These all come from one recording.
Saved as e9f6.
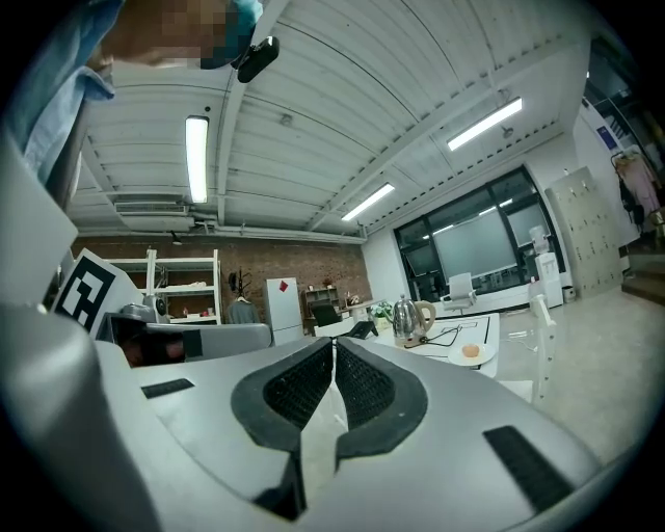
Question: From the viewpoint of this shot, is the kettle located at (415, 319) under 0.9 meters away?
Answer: Yes.

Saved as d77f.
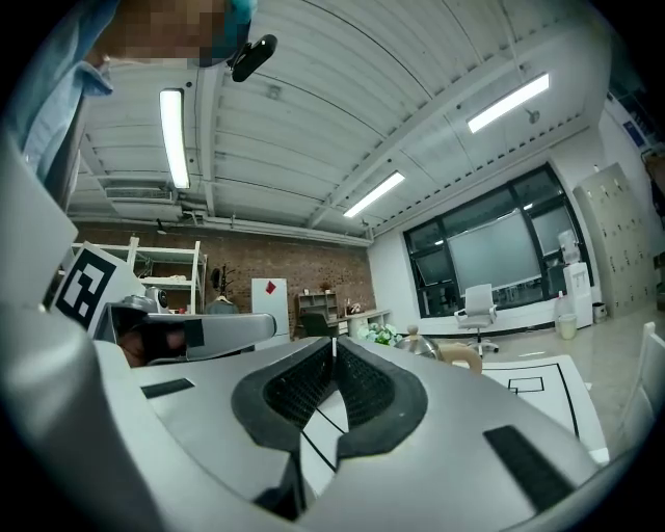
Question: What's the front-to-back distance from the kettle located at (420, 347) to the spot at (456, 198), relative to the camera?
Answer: 2.35 meters more distance.

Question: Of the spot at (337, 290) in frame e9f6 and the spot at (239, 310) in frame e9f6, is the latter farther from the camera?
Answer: No.

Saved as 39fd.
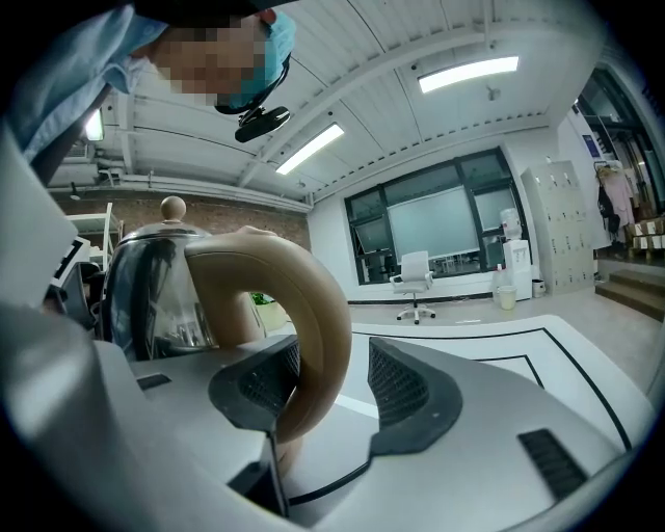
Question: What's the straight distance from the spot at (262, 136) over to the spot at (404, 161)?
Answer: About 2.46 meters, straight-line.

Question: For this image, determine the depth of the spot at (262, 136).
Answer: It's roughly 1.75 meters from the lens.

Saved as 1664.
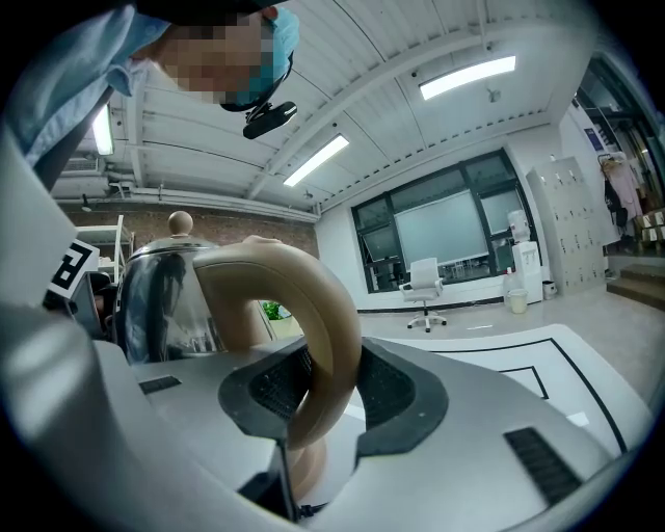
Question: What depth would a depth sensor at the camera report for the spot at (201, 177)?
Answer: Approximately 1.92 meters.

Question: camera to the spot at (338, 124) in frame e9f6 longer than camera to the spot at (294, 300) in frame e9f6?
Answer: No.

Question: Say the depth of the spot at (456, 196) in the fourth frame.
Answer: About 2.41 meters.

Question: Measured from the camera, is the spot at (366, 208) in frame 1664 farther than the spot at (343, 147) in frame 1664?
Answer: Yes.

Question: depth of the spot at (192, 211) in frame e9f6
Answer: It's about 2.10 meters away.

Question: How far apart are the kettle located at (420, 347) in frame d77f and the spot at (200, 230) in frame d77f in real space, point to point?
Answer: Roughly 3.40 meters in a straight line.

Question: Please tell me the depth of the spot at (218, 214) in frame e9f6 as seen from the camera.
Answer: About 2.25 meters from the camera.

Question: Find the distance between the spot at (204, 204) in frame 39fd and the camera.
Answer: 2.19 meters, roughly.

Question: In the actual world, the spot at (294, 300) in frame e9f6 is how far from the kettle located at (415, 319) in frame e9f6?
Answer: Approximately 2.28 meters.

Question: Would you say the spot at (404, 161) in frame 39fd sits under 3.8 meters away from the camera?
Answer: Yes.

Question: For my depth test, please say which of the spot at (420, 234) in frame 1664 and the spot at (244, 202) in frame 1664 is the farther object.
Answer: The spot at (420, 234) in frame 1664 is the farther one.

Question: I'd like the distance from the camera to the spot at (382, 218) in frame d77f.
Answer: Roughly 3.72 meters.

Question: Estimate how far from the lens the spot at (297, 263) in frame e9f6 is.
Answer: Close to 3.52 meters.

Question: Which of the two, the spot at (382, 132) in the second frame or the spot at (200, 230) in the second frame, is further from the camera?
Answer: the spot at (200, 230) in the second frame

